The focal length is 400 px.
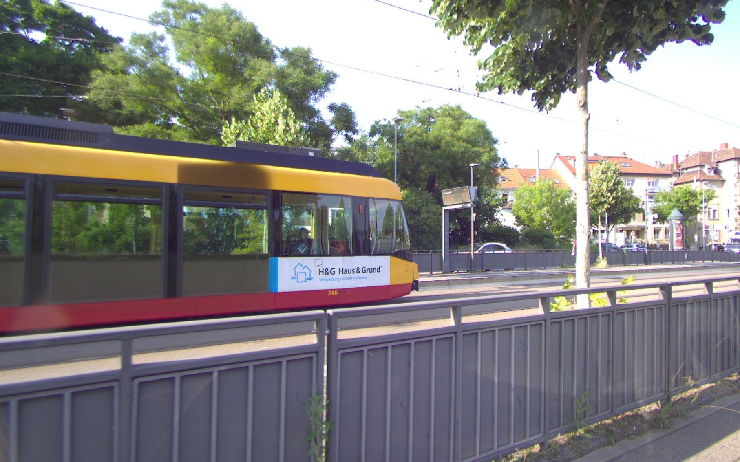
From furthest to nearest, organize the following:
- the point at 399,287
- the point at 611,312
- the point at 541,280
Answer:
the point at 541,280, the point at 399,287, the point at 611,312

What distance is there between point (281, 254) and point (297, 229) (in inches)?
25.1

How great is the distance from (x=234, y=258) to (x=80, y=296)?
2.32m

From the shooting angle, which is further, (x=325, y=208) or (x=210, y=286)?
(x=325, y=208)

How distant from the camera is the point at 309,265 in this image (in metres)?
8.18

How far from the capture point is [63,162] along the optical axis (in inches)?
250

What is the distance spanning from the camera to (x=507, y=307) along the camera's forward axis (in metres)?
9.33

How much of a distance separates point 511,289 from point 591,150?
72921mm

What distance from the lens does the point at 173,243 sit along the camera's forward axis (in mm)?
6997

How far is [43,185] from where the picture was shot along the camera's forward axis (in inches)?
246

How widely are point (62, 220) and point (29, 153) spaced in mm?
2506

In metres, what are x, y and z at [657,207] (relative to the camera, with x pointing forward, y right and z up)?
(62.70, 45.71, 3.64)

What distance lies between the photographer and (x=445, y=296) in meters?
11.1

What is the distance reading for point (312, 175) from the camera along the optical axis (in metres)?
8.27

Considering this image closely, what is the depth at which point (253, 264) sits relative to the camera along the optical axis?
25.0 feet

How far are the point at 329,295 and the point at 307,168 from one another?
102 inches

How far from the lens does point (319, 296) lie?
8216 mm

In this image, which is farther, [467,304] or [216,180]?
[467,304]

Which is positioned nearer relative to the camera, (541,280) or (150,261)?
(150,261)

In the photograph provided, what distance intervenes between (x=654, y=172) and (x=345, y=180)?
78.8 metres

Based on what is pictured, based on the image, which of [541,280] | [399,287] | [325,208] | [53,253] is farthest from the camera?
[541,280]

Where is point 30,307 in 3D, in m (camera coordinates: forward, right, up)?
(6.04, -4.99, -1.09)

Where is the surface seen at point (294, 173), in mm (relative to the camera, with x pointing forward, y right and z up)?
(8082, -1515, 1100)
